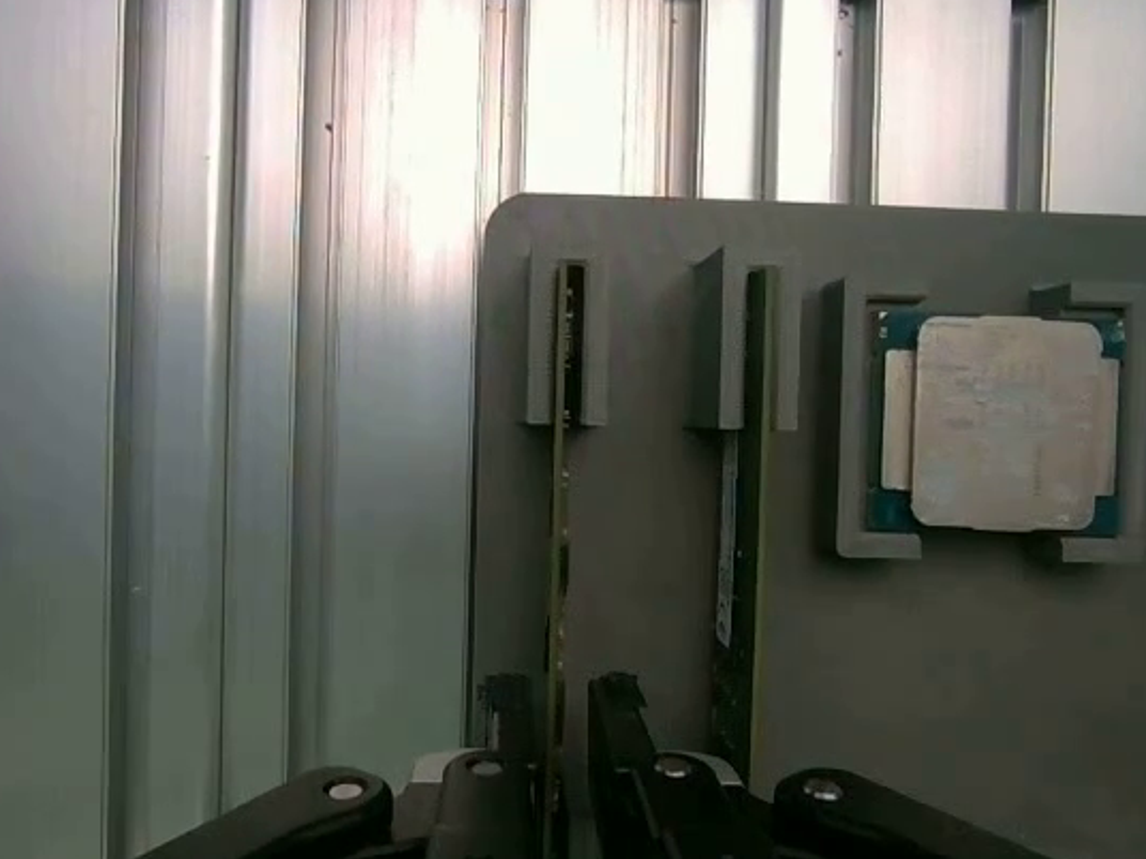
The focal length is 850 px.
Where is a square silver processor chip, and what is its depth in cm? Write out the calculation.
Location: (1008, 430)
Edge pixels: (1009, 531), (1016, 320)
Size in pixels = sqrt((1016 - 1009)^2 + (531 - 320)^2) = 211 px
Actual size: about 4.3 cm
Depth = focal length * actual size / size in pixels = 850 * 4.3 / 211 = 17.3 cm
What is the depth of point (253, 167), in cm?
18.7
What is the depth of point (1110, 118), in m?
0.19
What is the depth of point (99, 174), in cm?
18.5
